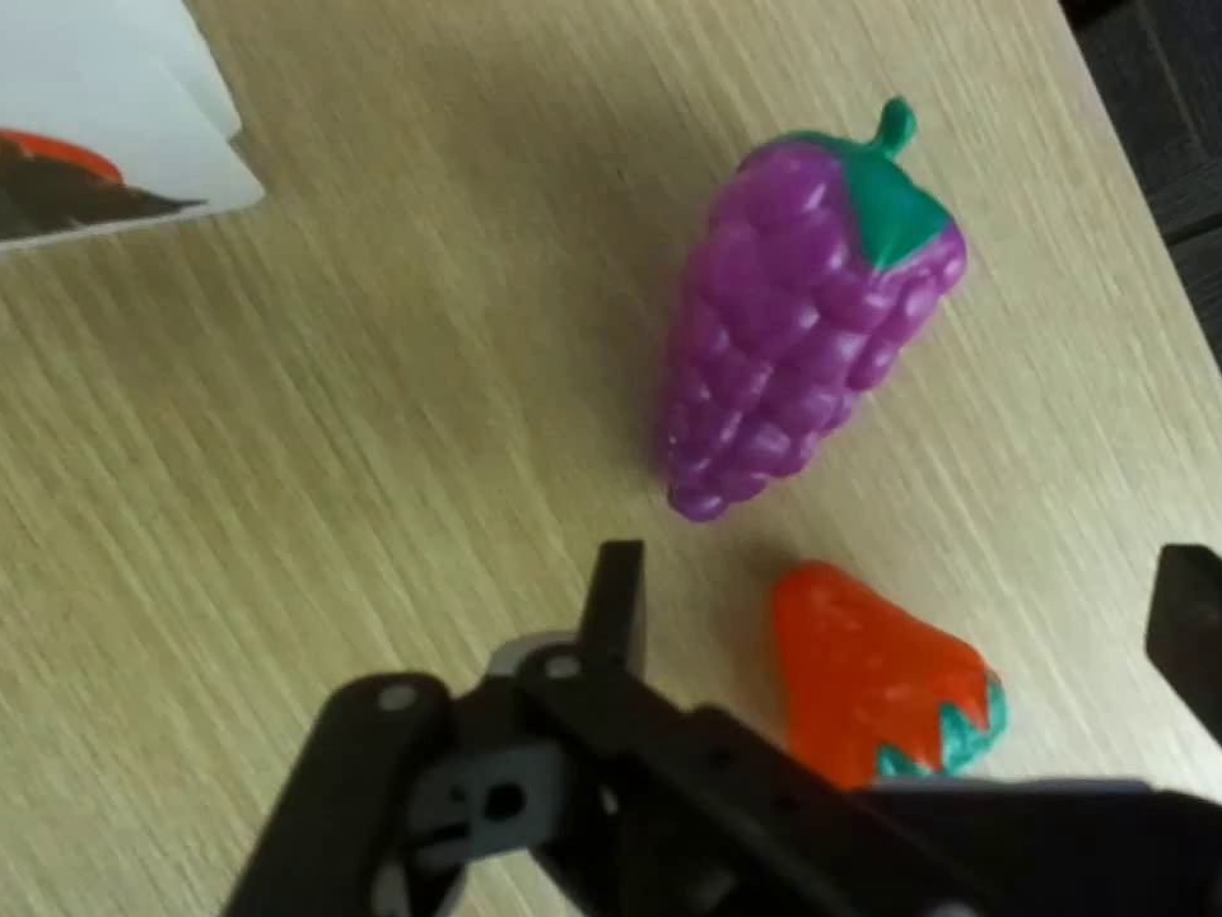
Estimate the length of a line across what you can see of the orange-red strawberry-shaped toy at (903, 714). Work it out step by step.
True span ~ 5.0 cm
Edges: (769, 637), (981, 759)
Span in the image = sqrt((981 - 769)**2 + (759 - 637)**2) = 245 px
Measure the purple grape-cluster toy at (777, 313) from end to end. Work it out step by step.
True span ~ 7.0 cm
Edges: (662, 462), (896, 162)
Span in the image = sqrt((896 - 662)**2 + (462 - 162)**2) = 380 px
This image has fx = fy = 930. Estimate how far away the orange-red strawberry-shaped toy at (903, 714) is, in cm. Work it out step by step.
Distance = focal length * true span / span in the image = 930 * 5.0 / 245 = 19.0 cm
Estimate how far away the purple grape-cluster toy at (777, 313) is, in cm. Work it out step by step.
Distance = focal length * true span / span in the image = 930 * 7.0 / 380 = 17.1 cm
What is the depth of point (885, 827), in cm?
7.9
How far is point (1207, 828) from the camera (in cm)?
9.0
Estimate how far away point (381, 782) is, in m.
0.09
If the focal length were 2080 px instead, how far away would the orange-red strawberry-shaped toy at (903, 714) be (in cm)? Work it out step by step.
Distance = focal length * true span / span in the image = 2080 * 5.0 / 245 = 42.4 cm
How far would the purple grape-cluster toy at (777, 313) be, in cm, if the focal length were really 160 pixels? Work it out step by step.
Distance = focal length * true span / span in the image = 160 * 7.0 / 380 = 2.9 cm
